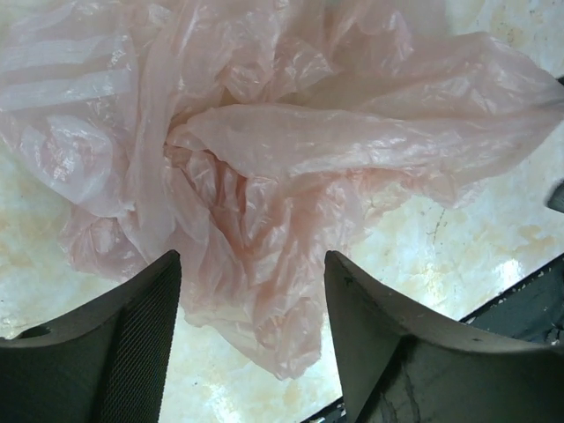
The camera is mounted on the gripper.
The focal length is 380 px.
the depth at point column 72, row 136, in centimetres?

approx. 17.0 centimetres

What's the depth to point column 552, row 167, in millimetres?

approx. 349 millimetres

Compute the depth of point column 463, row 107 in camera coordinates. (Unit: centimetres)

approx. 18.6 centimetres

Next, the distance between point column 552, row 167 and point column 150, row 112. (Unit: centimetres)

approx. 34.4 centimetres

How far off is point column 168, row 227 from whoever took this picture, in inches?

approx. 6.5 inches

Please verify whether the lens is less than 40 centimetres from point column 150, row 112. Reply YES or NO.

YES

